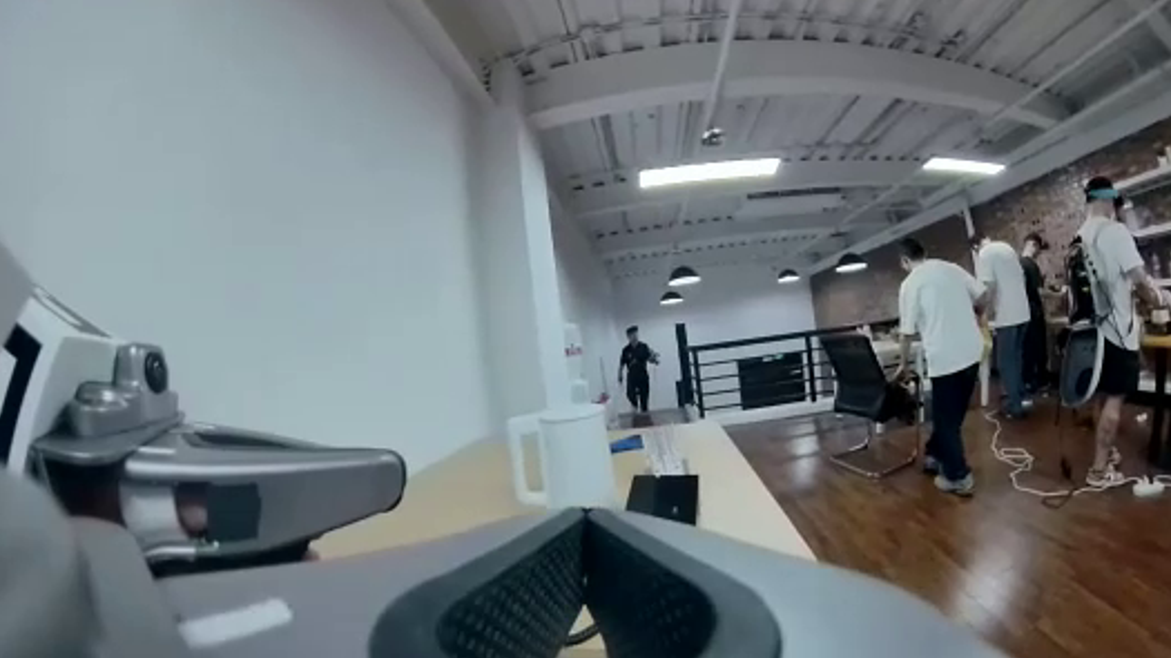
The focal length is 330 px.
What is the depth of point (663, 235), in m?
4.676
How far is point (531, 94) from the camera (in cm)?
186.2
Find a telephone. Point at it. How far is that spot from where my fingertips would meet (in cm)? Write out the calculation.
Where the fingertips would meet: at (569, 501), depth ~ 10.7 cm
Telephone: at (665, 500), depth ~ 50.5 cm
Ahead = object depth - fingertip depth = 50.5 - 10.7 = 39.8 cm
Right of the fingertips ~ 12.8 cm
Down from the fingertips ~ 20.0 cm
Total distance = sqrt(ahead**2 + right**2 + down**2) = sqrt(39.8**2 + 12.8**2 + 20.0**2) = 46.3 cm
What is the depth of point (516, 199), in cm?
165.8
